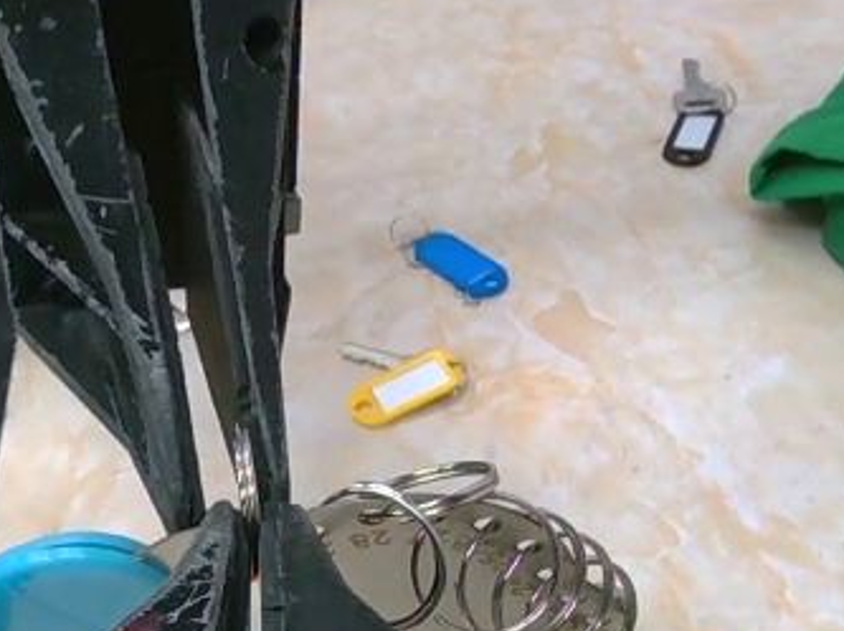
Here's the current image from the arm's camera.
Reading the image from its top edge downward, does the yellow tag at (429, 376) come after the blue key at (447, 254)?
Yes.
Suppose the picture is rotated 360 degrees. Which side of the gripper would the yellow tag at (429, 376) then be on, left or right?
Right.
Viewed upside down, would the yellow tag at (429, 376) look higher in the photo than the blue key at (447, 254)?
Yes.
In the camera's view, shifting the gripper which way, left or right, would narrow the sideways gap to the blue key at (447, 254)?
Right.
